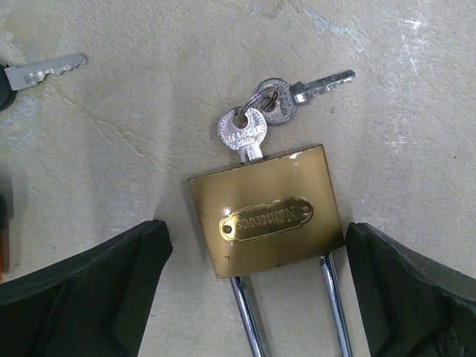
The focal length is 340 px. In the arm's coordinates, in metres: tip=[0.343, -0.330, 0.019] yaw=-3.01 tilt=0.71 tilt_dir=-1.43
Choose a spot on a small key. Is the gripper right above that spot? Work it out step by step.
Small key: pixel (297, 94)
Spot straight below the gripper: (256, 228)
Error right in the image: about 0.018 m
Error up in the image: about 0.058 m
Image right, in the arm's axes = (cos(yaw), sin(yaw)) = (cos(-3.01), sin(-3.01)) = (-0.991, -0.131)
Image up, in the arm's axes = (-sin(yaw), cos(yaw)) = (0.131, -0.991)
Move = error right * image right + error up * image up = 0.018 * (-0.991, -0.131) + 0.058 * (0.131, -0.991) = (-0.010, -0.060) m
New position = tip + move = (0.343, -0.330) + (-0.010, -0.060) = (0.333, -0.390) m
Distance to move = sqrt((-0.010)^2 + (-0.060)^2) = 0.061 m
Lined up (within 0.02 m)? 0.061 >= 0.02, so no
